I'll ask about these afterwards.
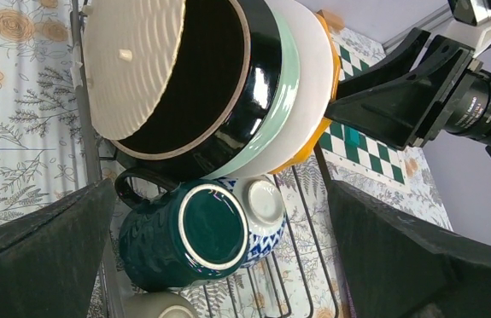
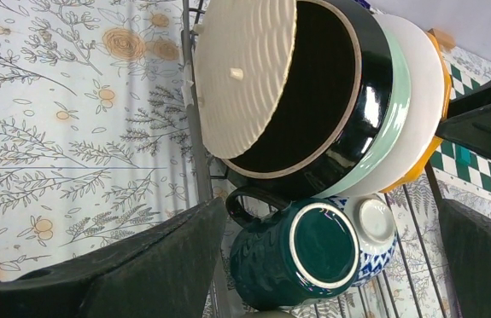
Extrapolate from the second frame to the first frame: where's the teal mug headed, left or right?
left
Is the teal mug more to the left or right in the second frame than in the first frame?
right
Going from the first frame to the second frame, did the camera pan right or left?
left
